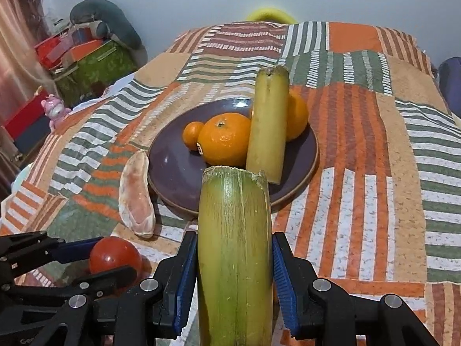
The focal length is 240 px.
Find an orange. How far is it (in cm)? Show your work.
Pixel: (192, 130)
Opposite edges: (188, 147), (195, 121)
Size in pixels = sqrt((195 - 188)^2 + (147 - 121)^2) = 27 px
Physical size ≈ 3.2 cm
Depth = focal length * physical size / size in pixels = 240 * 3.2 / 27 = 28.4 cm
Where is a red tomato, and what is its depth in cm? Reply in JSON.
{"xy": [112, 252], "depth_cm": 17.7}
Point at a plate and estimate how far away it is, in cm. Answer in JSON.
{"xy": [175, 171], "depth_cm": 27.0}
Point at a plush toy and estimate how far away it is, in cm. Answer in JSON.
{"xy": [53, 105], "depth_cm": 78.1}
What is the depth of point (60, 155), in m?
0.352
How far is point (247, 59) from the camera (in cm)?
45.7
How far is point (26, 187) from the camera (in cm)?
34.0
